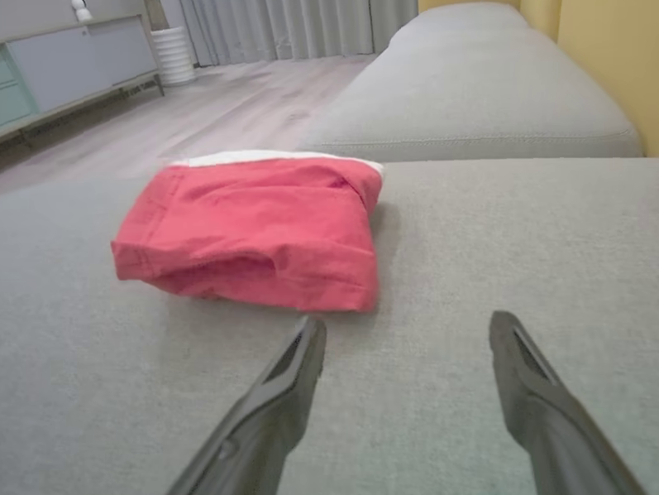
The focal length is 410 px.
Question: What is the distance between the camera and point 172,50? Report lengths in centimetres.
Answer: 343.3 cm.

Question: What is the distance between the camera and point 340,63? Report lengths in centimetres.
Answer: 346.5 cm.

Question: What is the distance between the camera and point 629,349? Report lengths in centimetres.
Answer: 18.3 cm.

